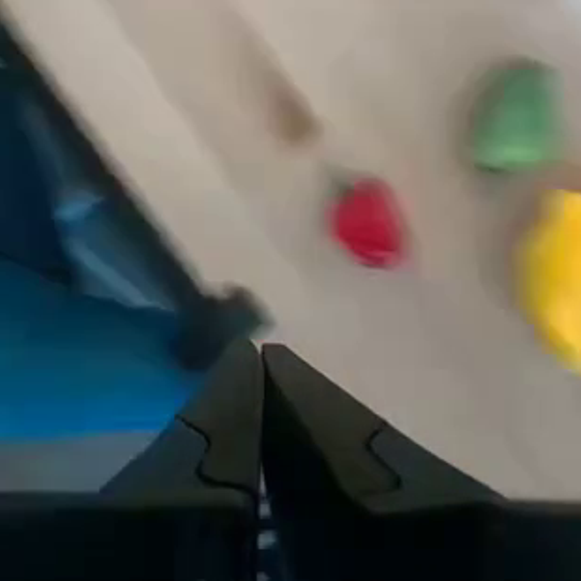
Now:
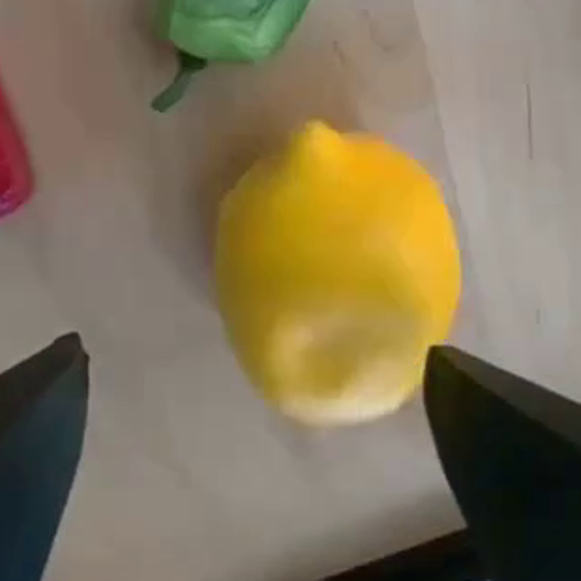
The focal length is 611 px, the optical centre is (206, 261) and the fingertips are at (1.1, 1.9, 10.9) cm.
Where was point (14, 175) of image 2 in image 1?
[401, 241]
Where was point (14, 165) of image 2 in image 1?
[401, 237]
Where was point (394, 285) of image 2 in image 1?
out of view
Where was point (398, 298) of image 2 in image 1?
out of view
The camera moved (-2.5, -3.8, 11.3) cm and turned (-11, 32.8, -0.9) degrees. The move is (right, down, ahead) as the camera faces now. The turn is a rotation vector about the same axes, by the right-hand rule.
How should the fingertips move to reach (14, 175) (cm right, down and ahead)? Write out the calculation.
Match in image 1: (401, 241)
Lens distortion: small
Without the rotation = (401, 241) rotated by (11, -32.8, 0.9) degrees = (42, 119)
Disparity in y = 119 - 175 = -56 px
Pixels from centre = 119 - 261 = -142 px
Depth = (focal length × move down - pixels from centre × move ahead) / disparity = (611 × (-3.8) - (-142) × 11.3) / (-56) = (-2321.8 - (-1604.6)) / (-56) = -717.2 / (-56) = 12.8 cm
Right of the camera = (x - centre x) × depth / focal length = (14 - 206) × 12.8 / 611 = -4.0 cm
Down from the camera = (y - centre y) × depth / focal length = (175 - 261) × 12.8 / 611 = -1.8 cm
Offset = (right, down, depth) - fingertips = (-4.0, -1.8, 12.8) - (1.1, 1.9, 10.9) = (-5.1, -3.7, 1.9) cm
Would closing now pinch that exact spot? no
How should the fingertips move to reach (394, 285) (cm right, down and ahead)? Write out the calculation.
Match in image 1: out of view, so can't triangulate
Estimated depth ≈ 10.6 cm
Right of the camera = (x - centre x) × depth / focal length = (394 - 206) × 10.6 / 611 = 3.3 cm
Down from the camera = (y - centre y) × depth / focal length = (285 - 261) × 10.6 / 611 = 0.4 cm
Offset = (right, down, depth) - fingertips = (3.3, 0.4, 10.6) - (1.1, 1.9, 10.9) = (2.2, -1.5, -0.3) cm
Would closing now pinch that exact spot? maybe
